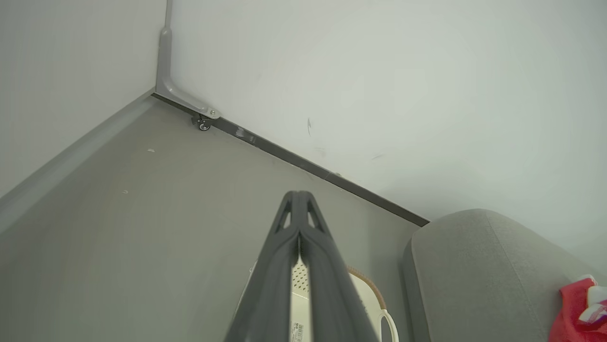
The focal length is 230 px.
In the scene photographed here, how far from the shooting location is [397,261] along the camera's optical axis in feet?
2.80

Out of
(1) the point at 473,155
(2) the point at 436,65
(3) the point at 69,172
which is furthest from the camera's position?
(1) the point at 473,155

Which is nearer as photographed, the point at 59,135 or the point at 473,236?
the point at 59,135

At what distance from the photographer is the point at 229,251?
0.60m

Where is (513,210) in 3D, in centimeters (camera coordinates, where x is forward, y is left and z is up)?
(91.1, -86.6, -11.7)

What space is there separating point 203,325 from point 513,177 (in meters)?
1.09

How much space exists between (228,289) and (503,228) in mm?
702

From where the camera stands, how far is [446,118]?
71.7cm

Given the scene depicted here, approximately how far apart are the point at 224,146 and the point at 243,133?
97 mm

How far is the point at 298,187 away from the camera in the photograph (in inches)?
33.78

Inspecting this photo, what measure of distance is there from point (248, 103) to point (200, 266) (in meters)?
0.54

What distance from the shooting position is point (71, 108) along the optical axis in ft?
1.48

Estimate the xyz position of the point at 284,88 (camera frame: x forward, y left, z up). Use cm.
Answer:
(74.2, 6.2, 30.3)

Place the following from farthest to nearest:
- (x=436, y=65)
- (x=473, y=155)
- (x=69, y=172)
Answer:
1. (x=473, y=155)
2. (x=436, y=65)
3. (x=69, y=172)

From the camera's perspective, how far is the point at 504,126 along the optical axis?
0.70 metres

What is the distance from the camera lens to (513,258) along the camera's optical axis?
50.4 cm

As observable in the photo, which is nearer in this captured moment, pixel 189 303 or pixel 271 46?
pixel 189 303

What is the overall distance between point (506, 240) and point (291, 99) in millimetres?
713

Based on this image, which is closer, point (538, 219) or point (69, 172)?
point (69, 172)

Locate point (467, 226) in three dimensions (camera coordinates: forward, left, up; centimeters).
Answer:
(61.4, -44.9, -12.3)

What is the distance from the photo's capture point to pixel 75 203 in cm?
49.6

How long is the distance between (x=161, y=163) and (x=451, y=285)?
33.67 inches

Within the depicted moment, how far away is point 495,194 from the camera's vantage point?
2.873ft
